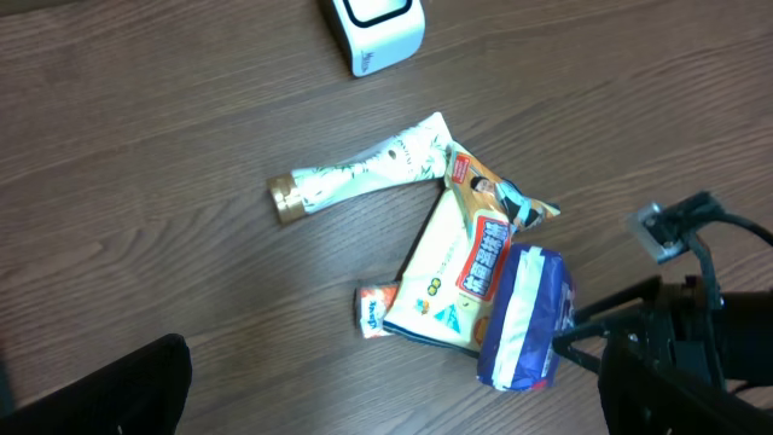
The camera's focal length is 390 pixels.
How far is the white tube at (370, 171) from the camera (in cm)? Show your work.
Actual size ≈ 20.8 cm
Edge pixels: (278, 208), (451, 139)
Size in pixels = √((451 - 278)² + (208 - 139)²) = 186 px
Depth = focal length · actual size / size in pixels = 390 · 20.8 / 186 = 43.6 cm
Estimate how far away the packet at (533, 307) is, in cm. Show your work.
Actual size ≈ 12.6 cm
Edge pixels: (512, 389), (548, 250)
Size in pixels = √((548 - 512)² + (389 - 250)²) = 144 px
Depth = focal length · actual size / size in pixels = 390 · 12.6 / 144 = 34.1 cm
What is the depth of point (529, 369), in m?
0.336
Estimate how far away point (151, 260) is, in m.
0.405
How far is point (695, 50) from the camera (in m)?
0.552
